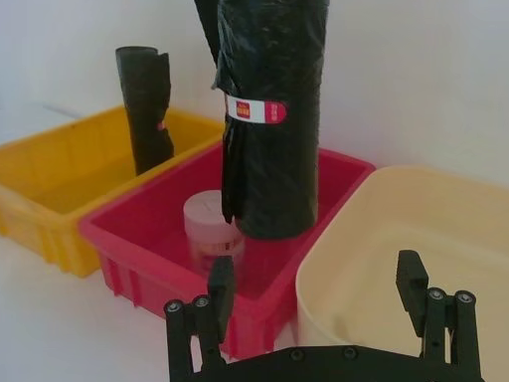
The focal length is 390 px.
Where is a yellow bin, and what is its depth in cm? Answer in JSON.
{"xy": [42, 181], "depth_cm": 46.8}
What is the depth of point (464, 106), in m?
0.39
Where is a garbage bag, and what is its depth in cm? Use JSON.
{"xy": [143, 69], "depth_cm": 42.8}
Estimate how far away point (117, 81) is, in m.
0.62
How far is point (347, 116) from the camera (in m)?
0.47
